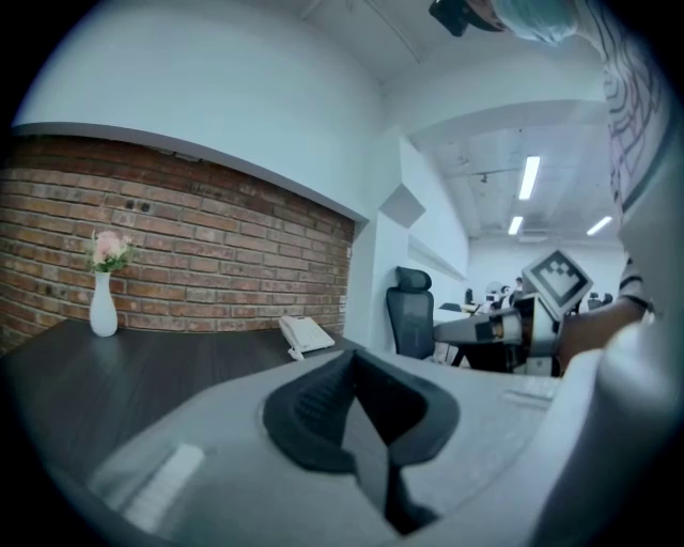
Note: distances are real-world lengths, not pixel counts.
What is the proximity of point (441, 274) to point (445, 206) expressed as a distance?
123.0 centimetres

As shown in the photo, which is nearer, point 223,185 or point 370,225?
point 223,185

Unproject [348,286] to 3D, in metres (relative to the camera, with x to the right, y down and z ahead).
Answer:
(0.013, 0.098, 1.100)

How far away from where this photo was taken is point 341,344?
69.4 centimetres

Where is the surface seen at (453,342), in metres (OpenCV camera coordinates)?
(0.123, 0.080, 0.157)

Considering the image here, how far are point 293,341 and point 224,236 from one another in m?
0.53

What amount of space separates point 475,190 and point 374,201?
3.30 metres

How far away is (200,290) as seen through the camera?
522 mm

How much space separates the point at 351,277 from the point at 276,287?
50.9 cm

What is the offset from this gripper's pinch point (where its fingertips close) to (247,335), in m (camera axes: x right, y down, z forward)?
(-0.440, 0.222, 0.497)

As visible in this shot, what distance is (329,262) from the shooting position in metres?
0.99

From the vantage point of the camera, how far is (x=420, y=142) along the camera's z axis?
101.1 centimetres

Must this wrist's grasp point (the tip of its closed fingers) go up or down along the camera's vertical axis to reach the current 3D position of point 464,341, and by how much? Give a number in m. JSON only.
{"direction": "down", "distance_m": 0.024}

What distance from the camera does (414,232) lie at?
1.46 metres

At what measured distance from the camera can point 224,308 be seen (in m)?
0.59

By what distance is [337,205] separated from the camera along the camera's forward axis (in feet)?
2.85

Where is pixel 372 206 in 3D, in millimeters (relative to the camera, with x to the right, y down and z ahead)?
(167, -436, 1008)

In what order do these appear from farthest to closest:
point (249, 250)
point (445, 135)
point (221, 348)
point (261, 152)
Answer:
point (445, 135) → point (249, 250) → point (261, 152) → point (221, 348)

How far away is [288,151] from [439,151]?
2576mm

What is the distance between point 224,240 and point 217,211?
13.4cm

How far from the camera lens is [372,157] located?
102.6 cm

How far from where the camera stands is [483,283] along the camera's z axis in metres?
4.04

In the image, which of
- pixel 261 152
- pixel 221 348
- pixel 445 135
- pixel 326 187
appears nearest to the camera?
pixel 221 348

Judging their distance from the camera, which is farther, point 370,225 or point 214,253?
point 370,225

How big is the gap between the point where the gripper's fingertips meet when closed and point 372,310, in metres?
0.89

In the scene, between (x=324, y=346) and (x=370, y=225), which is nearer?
(x=324, y=346)

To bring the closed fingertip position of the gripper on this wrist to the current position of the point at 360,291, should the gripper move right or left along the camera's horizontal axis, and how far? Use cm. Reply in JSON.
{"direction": "right", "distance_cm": 7.9}
